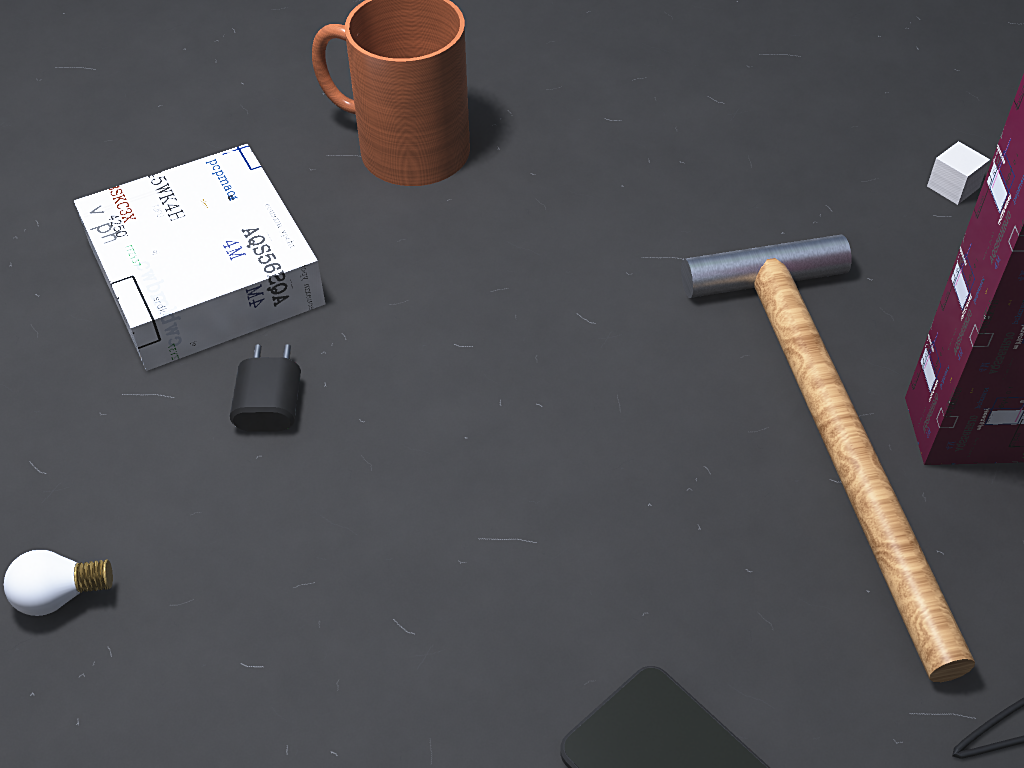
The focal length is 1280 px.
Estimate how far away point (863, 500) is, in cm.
73.1
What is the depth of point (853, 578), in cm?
72.3
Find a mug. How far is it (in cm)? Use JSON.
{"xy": [404, 93], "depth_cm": 86.9}
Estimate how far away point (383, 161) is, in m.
0.922
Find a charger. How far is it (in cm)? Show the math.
Position in the image: (265, 392)
Opposite edges: (260, 431), (270, 357)
Size in pixels = √((270 - 260)² + (431 - 357)²) = 75 px
Real size ≈ 4.7 cm
Depth = focal length × real size / size in pixels = 1280 × 4.7 / 75 = 80.2 cm
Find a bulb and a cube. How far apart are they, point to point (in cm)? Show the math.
Bulb: at (52, 581), depth ≈ 69.2 cm
Cube: at (958, 172), depth ≈ 90.0 cm
Gap in the image plane ≈ 61.8 cm
Depth gap = 90.0 - 69.2 = 20.8 cm
Straight-line distance = √(gap in the image plane² + depth gap²) = √(61.8² + 20.8²) = 65.2 cm
